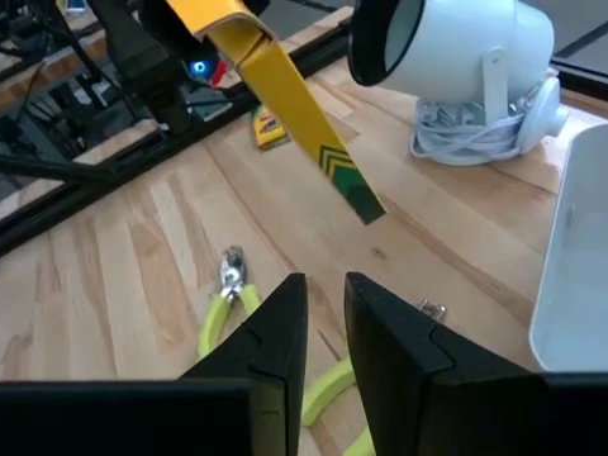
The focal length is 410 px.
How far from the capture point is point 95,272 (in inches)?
19.35

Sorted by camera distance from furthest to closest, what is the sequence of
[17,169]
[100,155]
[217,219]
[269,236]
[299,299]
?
[100,155] > [17,169] > [217,219] > [269,236] > [299,299]

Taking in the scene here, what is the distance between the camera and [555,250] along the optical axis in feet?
0.876

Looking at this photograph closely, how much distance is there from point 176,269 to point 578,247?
1.229ft

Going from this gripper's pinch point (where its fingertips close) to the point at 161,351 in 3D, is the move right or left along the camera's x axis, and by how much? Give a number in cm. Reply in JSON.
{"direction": "left", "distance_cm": 14.0}

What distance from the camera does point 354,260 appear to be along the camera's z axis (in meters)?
0.381

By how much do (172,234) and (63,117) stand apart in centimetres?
267.5

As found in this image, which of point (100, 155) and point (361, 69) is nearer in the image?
point (361, 69)

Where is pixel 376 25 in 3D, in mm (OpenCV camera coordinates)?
(68, -190, 385)

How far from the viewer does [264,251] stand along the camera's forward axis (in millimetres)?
426

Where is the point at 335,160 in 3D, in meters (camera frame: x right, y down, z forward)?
(0.009, -0.019, 0.117)

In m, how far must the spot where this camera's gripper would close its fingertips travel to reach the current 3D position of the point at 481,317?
0.237

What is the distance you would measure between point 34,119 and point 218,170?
1.256 m

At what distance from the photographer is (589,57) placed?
1.865m

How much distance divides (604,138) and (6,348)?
596 mm

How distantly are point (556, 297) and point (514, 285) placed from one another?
0.028m

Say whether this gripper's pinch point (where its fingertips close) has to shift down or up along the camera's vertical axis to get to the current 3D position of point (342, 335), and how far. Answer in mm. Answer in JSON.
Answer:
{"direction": "down", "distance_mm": 68}

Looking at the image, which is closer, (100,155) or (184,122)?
(184,122)

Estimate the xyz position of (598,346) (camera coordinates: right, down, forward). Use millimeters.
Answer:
(188, 76, 267)

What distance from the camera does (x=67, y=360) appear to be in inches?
16.08

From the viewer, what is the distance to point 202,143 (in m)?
0.628

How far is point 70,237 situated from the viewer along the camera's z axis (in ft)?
1.853

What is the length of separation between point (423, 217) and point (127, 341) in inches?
12.22

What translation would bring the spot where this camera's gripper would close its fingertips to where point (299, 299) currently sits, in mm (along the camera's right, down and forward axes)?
(-9, -2, -22)

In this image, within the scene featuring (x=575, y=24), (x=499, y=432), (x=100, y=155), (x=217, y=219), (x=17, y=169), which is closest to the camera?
(x=499, y=432)

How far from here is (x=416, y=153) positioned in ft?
1.450

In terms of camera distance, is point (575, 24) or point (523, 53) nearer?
point (523, 53)
